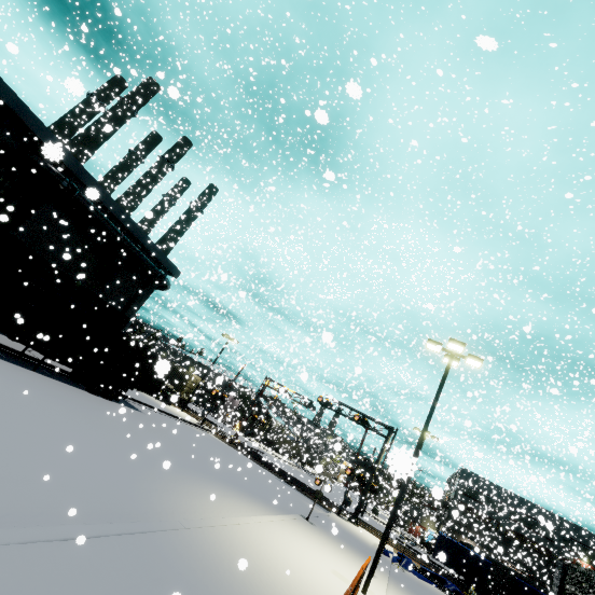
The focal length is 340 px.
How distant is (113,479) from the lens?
1022 cm

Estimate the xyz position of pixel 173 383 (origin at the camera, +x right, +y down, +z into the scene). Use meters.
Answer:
(-15.05, 10.48, 42.94)

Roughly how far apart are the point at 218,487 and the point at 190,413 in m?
28.5

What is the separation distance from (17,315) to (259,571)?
32.1ft

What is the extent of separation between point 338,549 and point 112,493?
12449 mm

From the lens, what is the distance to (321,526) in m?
20.0

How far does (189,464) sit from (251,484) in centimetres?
620

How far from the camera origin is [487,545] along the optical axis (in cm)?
5702

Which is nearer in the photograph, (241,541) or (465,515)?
(241,541)

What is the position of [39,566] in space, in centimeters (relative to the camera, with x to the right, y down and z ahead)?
(-350, 367, 491)

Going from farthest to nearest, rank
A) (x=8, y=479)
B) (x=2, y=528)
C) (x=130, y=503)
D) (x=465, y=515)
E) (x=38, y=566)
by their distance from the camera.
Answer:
1. (x=465, y=515)
2. (x=130, y=503)
3. (x=8, y=479)
4. (x=2, y=528)
5. (x=38, y=566)

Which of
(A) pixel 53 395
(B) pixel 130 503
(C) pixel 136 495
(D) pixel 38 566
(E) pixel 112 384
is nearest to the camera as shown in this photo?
(D) pixel 38 566

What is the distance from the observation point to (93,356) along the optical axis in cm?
2033

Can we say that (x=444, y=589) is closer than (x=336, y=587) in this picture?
No

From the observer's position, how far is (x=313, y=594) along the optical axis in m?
9.41

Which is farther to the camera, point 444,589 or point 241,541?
point 444,589

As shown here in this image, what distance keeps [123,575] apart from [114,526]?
1.46 m

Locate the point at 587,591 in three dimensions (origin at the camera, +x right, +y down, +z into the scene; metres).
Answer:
(13.92, 14.05, 15.97)

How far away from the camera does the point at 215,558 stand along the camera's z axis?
8.16 meters

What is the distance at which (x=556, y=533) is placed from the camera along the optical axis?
56.3m

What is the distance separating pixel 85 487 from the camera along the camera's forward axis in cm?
869

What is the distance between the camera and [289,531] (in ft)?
47.8

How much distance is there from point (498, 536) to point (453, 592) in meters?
46.2
